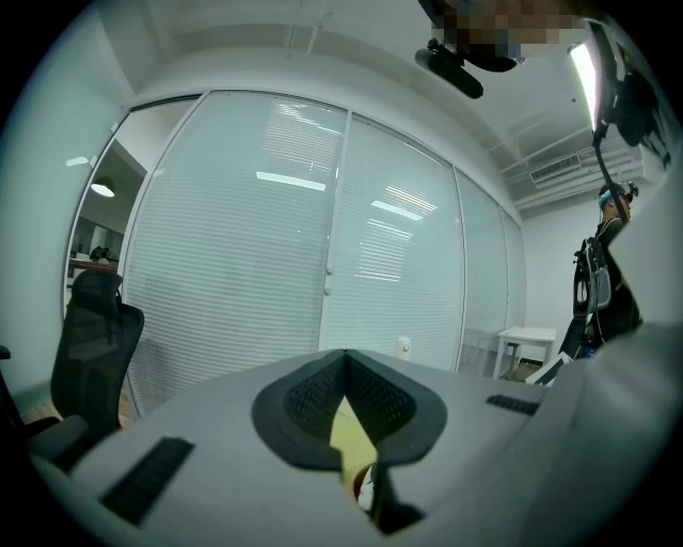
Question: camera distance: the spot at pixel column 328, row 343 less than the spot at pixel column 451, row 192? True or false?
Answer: True.

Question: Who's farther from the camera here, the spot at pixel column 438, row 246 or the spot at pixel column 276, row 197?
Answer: The spot at pixel column 438, row 246.

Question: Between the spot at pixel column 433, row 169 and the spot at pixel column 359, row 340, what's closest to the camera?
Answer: The spot at pixel column 359, row 340.

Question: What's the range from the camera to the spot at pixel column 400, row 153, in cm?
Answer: About 95.5cm.

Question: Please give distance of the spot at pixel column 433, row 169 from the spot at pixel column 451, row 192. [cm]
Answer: About 24.5cm.

